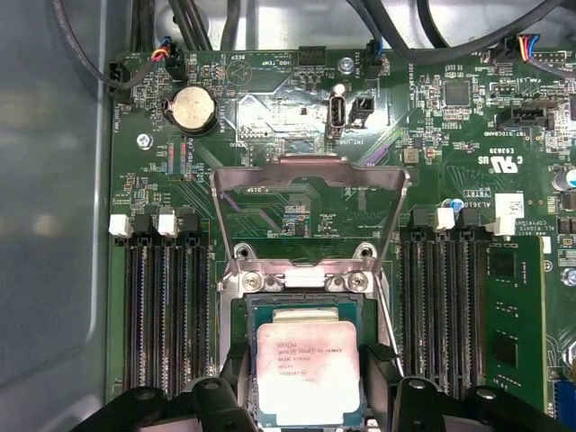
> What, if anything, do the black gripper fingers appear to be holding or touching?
They appear to be at the sides of the square metal-topped chip at the bottom of the view.
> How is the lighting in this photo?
Bright, with some glare on shiny metal.
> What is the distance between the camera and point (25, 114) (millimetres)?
117 millimetres.
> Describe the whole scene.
A green circuit board full of small components sits inside a grey metal case, seen from above. A metal-topped processor is at its socket with the metal frame raised, and rows of dark memory slots stand on both sides. Cables run along the top edge, and dark gripper parts reach in from the bottom.
